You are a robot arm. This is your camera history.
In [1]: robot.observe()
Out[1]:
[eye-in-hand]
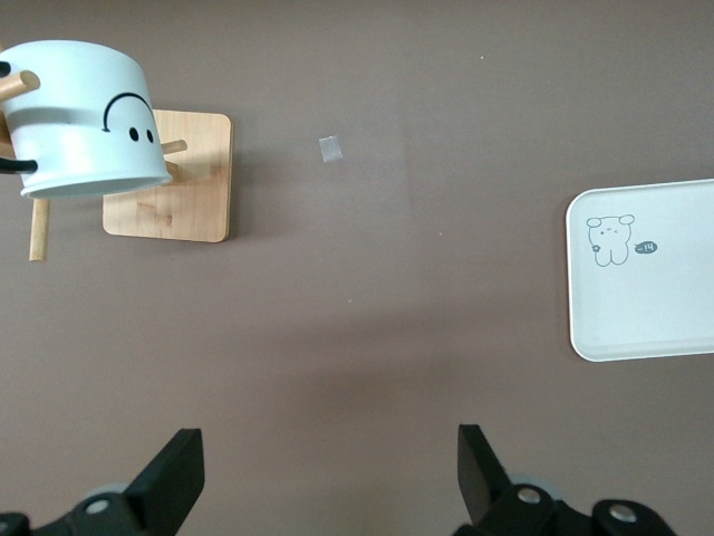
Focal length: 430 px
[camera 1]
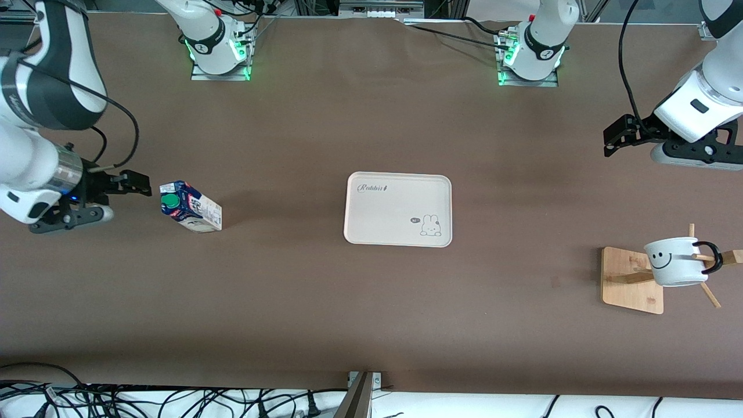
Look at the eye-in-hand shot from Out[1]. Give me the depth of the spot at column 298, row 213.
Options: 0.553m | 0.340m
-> 0.553m
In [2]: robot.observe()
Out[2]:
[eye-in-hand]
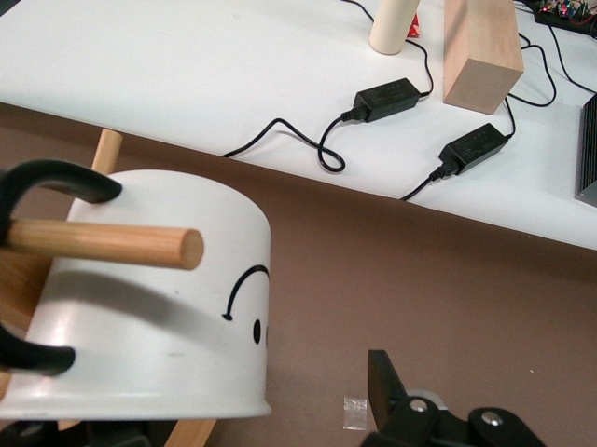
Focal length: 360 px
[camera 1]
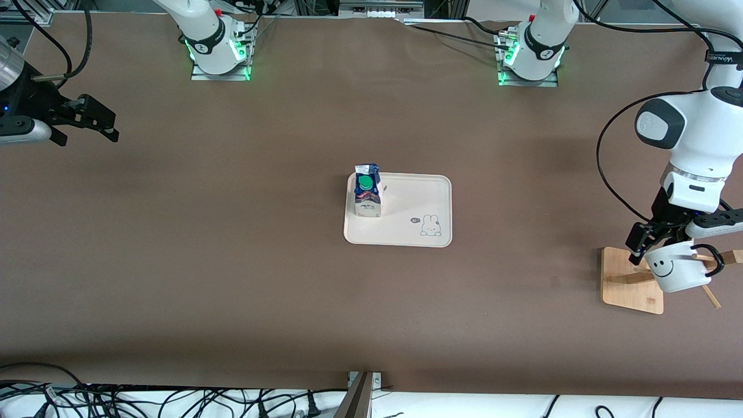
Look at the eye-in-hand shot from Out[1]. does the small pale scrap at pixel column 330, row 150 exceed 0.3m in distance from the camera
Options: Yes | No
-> Yes
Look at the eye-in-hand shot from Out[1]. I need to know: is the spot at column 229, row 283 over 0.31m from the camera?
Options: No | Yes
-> Yes
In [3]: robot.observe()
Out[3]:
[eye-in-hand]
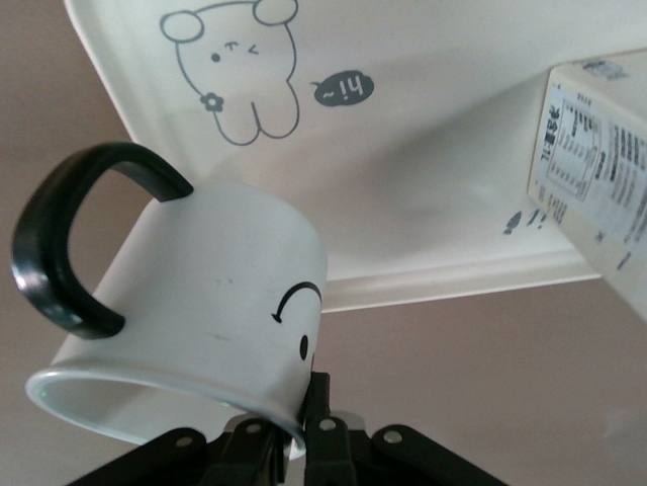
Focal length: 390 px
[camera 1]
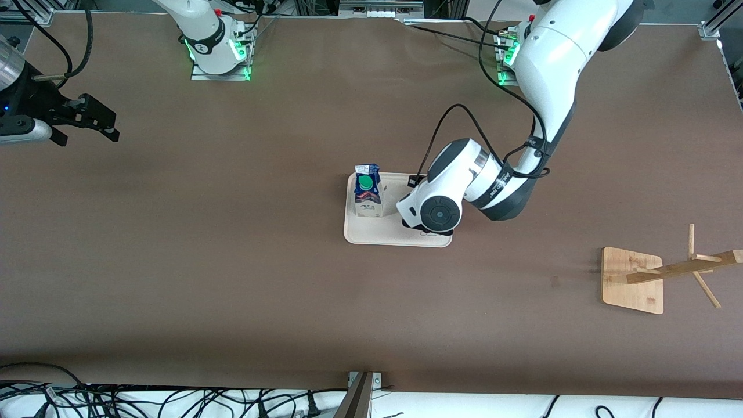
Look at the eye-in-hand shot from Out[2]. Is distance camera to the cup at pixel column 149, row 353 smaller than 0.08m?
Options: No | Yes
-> No
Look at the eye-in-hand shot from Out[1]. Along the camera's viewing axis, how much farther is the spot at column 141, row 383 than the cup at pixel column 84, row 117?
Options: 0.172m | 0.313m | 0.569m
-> 0.313m
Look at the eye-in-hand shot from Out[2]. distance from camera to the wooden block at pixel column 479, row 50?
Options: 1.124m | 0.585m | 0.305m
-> 0.585m
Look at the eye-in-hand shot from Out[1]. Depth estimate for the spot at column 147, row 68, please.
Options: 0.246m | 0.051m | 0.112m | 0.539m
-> 0.539m
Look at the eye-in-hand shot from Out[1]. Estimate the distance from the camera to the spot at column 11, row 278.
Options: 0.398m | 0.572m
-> 0.572m
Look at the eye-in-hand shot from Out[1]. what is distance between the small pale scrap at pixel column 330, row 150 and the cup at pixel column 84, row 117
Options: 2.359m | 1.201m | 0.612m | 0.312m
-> 0.312m
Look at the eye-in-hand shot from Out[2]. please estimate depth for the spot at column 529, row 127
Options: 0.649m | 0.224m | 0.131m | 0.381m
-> 0.649m
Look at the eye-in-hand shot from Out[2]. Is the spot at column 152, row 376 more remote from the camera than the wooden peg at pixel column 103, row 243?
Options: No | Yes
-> Yes
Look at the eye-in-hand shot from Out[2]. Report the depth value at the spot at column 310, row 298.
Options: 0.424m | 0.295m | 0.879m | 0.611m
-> 0.424m
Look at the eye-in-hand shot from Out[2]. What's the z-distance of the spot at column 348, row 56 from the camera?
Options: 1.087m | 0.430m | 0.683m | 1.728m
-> 0.683m
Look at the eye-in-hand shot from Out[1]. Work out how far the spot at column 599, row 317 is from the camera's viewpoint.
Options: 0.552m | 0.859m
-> 0.552m
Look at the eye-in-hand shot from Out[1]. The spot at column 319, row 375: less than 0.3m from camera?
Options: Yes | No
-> No
